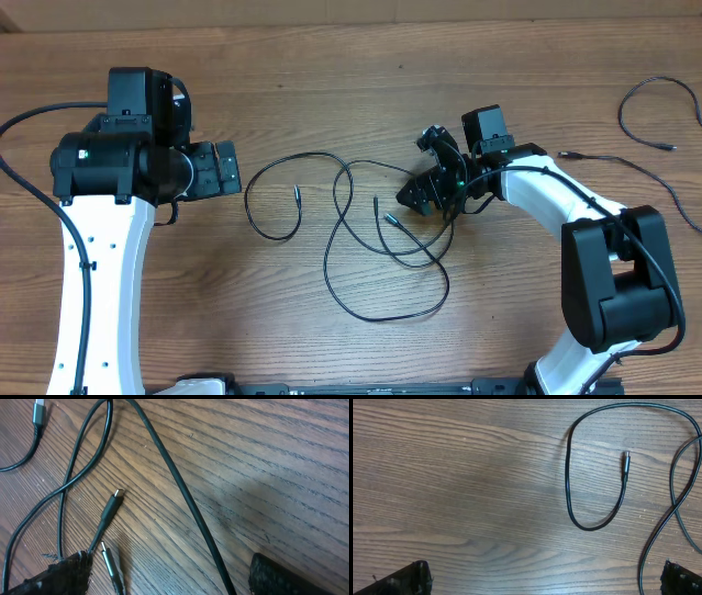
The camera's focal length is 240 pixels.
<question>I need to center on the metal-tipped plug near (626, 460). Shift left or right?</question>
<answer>right</answer>
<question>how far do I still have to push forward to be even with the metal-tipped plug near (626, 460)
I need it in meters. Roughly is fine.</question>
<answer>0.25 m</answer>
